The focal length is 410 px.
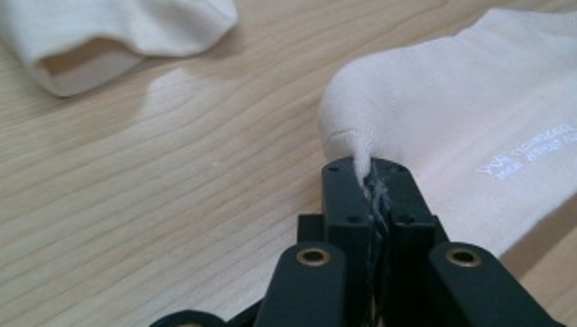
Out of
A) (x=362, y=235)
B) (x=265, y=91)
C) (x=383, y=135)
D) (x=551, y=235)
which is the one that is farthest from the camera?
(x=265, y=91)

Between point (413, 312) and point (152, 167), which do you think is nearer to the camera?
point (413, 312)

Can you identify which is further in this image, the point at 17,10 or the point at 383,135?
the point at 17,10

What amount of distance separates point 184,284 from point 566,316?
4.59 inches

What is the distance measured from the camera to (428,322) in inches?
2.93

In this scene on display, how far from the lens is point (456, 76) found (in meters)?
0.148

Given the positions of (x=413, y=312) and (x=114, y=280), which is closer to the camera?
(x=413, y=312)

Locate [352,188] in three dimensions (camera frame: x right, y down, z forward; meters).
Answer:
(0.015, 0.006, 0.094)

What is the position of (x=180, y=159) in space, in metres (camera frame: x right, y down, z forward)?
(-0.038, -0.001, 0.149)

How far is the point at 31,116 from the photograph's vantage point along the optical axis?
156 mm

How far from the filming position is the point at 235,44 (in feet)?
0.632

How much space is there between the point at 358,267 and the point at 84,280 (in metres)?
0.083

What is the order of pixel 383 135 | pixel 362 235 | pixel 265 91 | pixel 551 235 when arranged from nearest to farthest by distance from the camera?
pixel 362 235 → pixel 383 135 → pixel 551 235 → pixel 265 91

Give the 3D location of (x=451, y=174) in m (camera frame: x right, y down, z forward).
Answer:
(0.051, 0.003, 0.123)

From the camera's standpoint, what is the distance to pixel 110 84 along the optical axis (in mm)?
170

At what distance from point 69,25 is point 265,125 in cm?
7.9

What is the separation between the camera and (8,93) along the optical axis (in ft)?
0.534

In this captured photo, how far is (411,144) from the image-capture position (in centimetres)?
12.5

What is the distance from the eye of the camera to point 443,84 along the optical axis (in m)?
0.141

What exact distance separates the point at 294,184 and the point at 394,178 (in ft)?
0.179

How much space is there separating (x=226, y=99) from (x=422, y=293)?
0.385 feet

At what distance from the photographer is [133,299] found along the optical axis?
4.58 inches

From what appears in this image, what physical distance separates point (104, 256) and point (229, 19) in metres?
0.111
